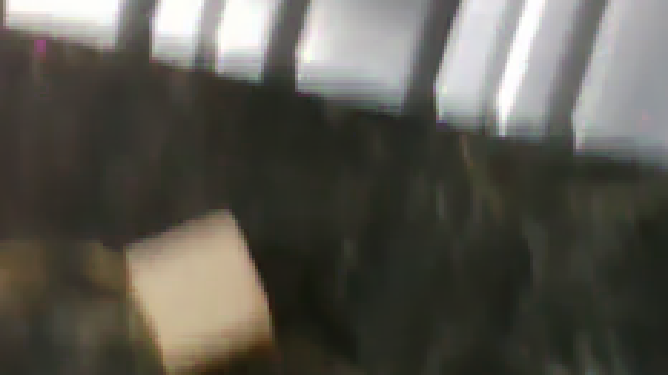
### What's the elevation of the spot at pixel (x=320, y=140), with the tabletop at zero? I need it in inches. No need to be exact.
It's 0 inches up.

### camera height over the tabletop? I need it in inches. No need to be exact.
It's 14 inches up.

